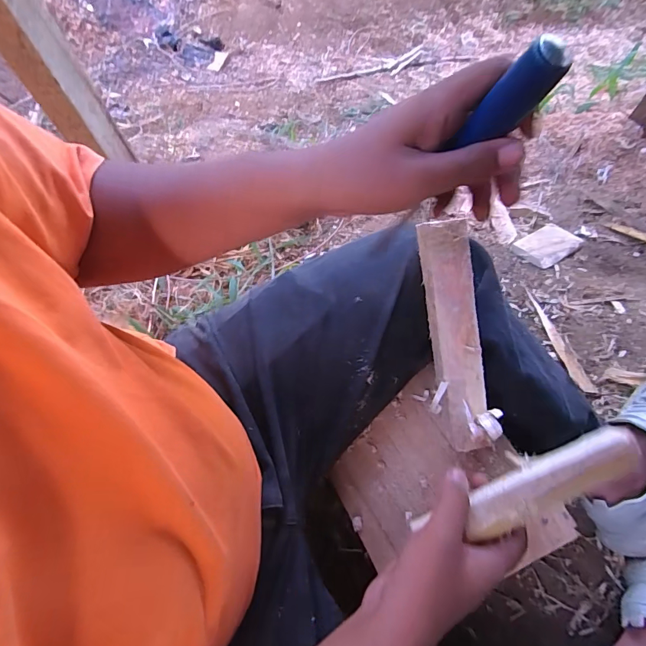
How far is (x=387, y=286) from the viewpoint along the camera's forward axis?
436mm

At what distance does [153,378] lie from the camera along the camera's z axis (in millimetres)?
294

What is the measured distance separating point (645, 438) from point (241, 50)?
6.174ft

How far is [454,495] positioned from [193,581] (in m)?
0.19

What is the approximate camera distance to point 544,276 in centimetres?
94.0

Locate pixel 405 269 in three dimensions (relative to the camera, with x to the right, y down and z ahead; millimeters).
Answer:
(87, -56, 436)

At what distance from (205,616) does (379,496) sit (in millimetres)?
250

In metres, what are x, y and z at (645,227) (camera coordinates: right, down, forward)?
(0.835, -0.248, 1.070)

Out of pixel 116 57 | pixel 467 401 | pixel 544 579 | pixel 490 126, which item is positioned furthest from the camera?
pixel 116 57

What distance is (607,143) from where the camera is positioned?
119.8 cm

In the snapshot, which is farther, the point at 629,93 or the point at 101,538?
the point at 629,93

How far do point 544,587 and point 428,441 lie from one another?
1.021ft

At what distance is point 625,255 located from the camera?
1016 millimetres

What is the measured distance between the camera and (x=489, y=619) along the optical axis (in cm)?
56.4

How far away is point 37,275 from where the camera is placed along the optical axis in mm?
215

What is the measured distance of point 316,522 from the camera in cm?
52.2

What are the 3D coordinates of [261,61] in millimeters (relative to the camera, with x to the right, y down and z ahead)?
(-252, -1066, 1686)

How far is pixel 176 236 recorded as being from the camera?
31.2cm

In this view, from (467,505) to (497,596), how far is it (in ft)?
1.25

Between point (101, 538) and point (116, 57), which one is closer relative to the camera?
point (101, 538)

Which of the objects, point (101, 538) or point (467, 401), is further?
point (467, 401)

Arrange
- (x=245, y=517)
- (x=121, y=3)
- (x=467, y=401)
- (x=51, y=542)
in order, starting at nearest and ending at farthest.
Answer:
(x=51, y=542), (x=245, y=517), (x=467, y=401), (x=121, y=3)

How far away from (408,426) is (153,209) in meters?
0.36
